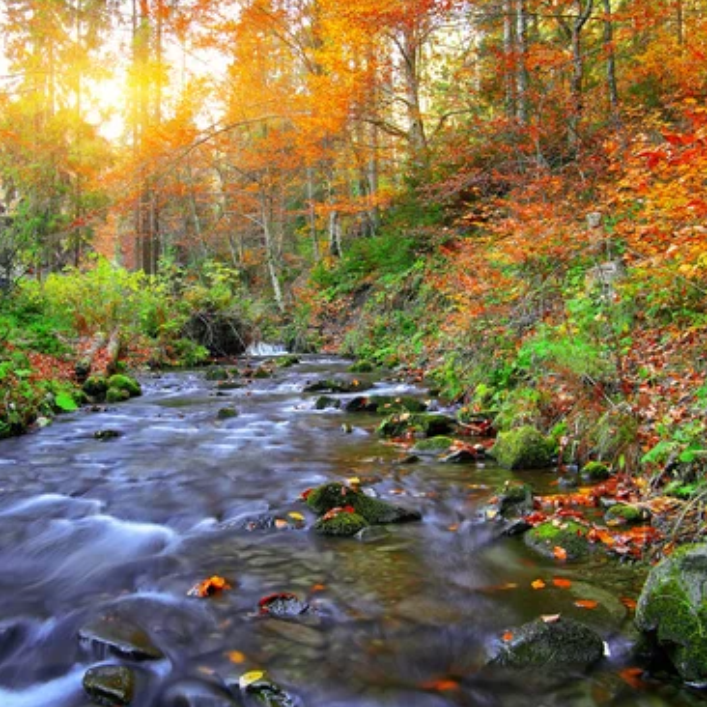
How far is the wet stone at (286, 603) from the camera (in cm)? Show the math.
Opposite edges: (258, 603), (309, 605)
Actual size ≈ 30.4 cm
Size in pixels = √((309 − 258)² + (605 − 603)²) = 51 px
Focal length ≈ 610 px
Depth = focal length × actual size ÷ size in pixels = 610 × 30.4 ÷ 51 = 363.6 cm
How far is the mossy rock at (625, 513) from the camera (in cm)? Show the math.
Opposite edges: (604, 514), (652, 514)
Actual size ≈ 34.9 cm
Size in pixels = 652 − 604 = 48 px
Depth = focal length × actual size ÷ size in pixels = 610 × 34.9 ÷ 48 = 443.5 cm
